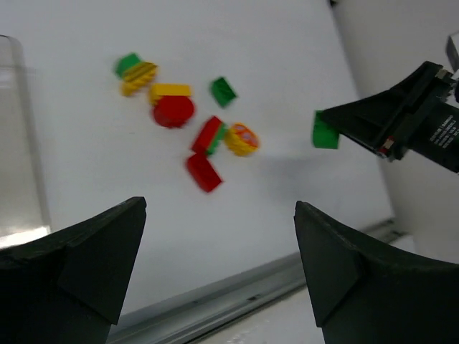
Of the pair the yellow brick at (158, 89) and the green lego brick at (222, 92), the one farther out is the green lego brick.
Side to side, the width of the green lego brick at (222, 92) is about 5 cm.
